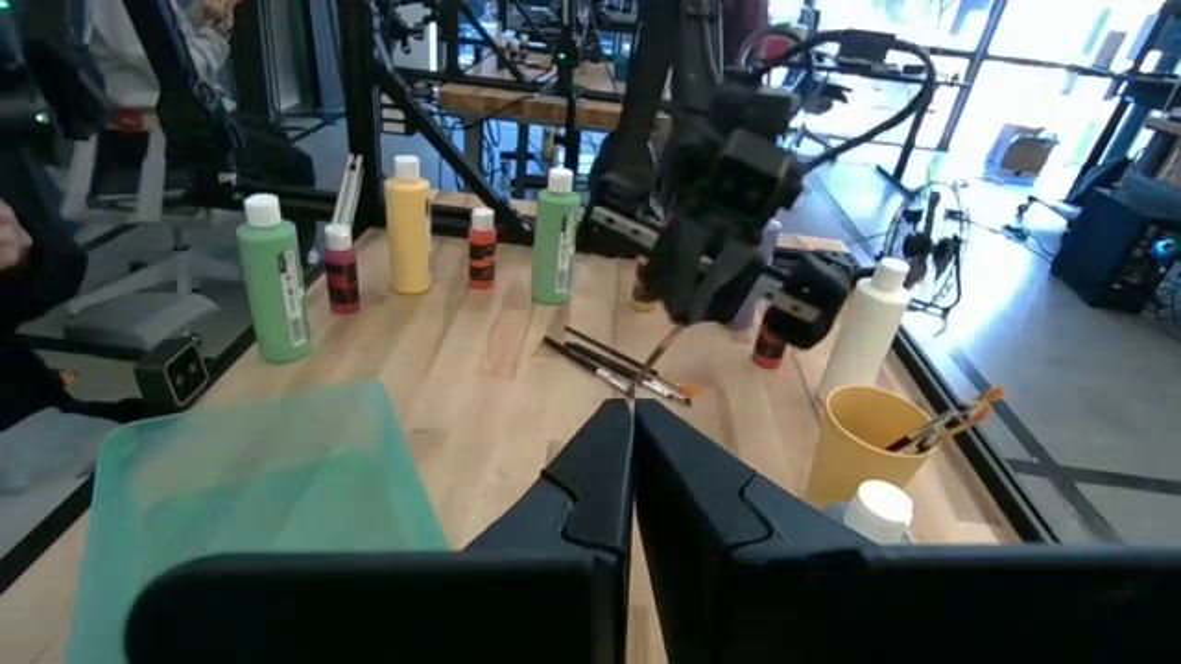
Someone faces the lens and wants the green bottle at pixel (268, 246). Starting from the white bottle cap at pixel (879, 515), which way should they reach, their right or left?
Right.

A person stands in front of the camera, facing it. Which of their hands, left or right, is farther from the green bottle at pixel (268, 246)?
Left.

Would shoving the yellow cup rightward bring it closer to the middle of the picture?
No.

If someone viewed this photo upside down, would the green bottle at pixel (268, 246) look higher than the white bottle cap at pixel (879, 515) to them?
No.

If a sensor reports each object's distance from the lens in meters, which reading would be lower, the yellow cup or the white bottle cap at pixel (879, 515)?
The white bottle cap.

